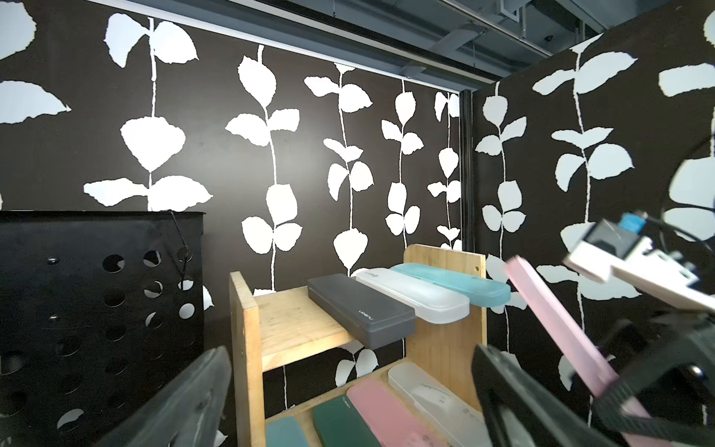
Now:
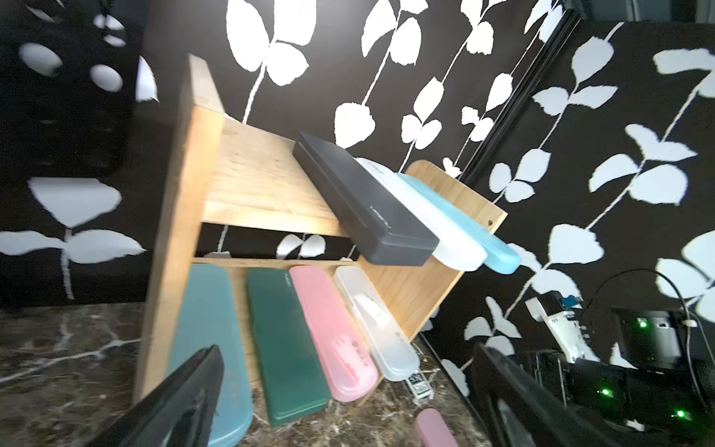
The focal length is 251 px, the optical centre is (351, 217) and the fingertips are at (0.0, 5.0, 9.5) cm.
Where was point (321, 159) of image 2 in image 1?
[323, 292]
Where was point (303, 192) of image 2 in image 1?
[319, 321]
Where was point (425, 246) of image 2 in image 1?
[405, 318]
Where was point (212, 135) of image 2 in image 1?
[255, 320]
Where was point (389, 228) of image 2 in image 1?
[371, 319]
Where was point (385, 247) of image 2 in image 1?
[374, 334]
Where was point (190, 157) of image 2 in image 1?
[246, 337]
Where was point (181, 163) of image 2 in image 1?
[243, 343]
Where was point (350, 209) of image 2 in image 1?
[347, 319]
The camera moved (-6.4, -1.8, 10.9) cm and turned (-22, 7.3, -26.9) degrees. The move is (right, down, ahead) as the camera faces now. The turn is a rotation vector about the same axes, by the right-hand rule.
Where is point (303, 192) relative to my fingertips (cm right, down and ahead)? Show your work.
Match in image 1: (319, 321)
Lens distortion: small, but non-square pixels can throw off triangulation
Depth ~ 23.2 cm
Right of the camera = (x - centre x) * depth / focal length = (303 - 351) * 23.2 / 251 = -4.4 cm
Down from the camera = (y - centre y) * depth / focal length = (192 - 217) * 23.2 / 251 = -2.3 cm
From the fingertips = (right, down, depth) - fingertips = (-4.4, -2.3, 23.2) - (0.0, 5.0, 9.5) = (-4.4, -7.3, 13.7) cm
Between the fingers? no
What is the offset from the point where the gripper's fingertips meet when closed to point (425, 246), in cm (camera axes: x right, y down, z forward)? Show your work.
Match in image 1: (405, 318)
Lens distortion: small
Without the rotation = (405, 318) rotated by (22, -7.3, 26.9) degrees = (345, 224)
Parallax in x = 345 - 425 = -80 px
Pixels from centre = 345 - 351 = -6 px
Depth = (focal length * move right - pixels from centre * move ahead) / parallax = (251 * (-6.4) - (-6) * 10.9) / (-80) = (-1606.4 - (-65.4)) / (-80) = -1541 / (-80) = 19.3 cm
Right of the camera = (x - centre x) * depth / focal length = (425 - 351) * 19.3 / 251 = 5.7 cm
Down from the camera = (y - centre y) * depth / focal length = (246 - 217) * 19.3 / 251 = 2.2 cm
From the fingertips = (right, down, depth) - fingertips = (5.7, 2.2, 19.3) - (0.0, 5.0, 9.5) = (5.7, -2.8, 9.8) cm
Between the fingers? no
